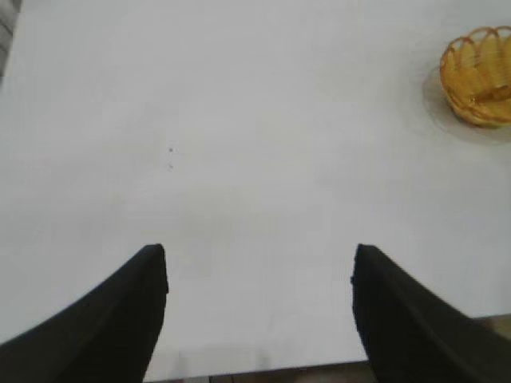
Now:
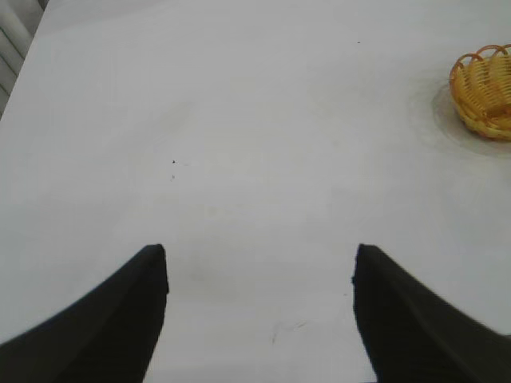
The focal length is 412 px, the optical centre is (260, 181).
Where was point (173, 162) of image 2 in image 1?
[169, 150]
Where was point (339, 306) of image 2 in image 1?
[327, 292]
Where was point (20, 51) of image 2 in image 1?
[6, 25]
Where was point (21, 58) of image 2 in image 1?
[9, 33]
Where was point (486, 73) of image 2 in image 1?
[477, 55]
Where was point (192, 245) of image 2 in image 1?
[188, 235]
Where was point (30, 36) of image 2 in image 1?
[15, 9]
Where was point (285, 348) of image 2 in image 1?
[276, 332]
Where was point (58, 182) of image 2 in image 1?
[56, 173]
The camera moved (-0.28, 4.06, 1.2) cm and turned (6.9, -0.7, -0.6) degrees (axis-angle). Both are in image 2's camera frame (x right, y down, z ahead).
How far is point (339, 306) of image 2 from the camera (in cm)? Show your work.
In image 1: (327, 292)
Lens distortion: small
Without the rotation = (327, 292) rotated by (-6.9, 0.7, 0.6) degrees = (334, 348)
Disparity in y = 348 - 306 = 42 px
Pixels from centre = 348 - 181 = 167 px
Depth = (focal length × move down - pixels from centre × move ahead) / disparity = (412 × 4.06 - 167 × 1.2) / 42 = (1672.72 - 200.4) / 42 = 1472.32 / 42 = 35.1 cm
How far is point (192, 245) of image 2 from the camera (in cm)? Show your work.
In image 1: (188, 235)
Lens distortion: small
Without the rotation = (188, 235) rotated by (-6.9, 0.7, 0.6) degrees = (191, 286)
Disparity in y = 286 - 245 = 41 px
Pixels from centre = 286 - 181 = 105 px
Depth = (focal length × move down - pixels from centre × move ahead) / disparity = (412 × 4.06 - 105 × 1.2) / 41 = (1672.72 - 126) / 41 = 1546.72 / 41 = 37.7 cm
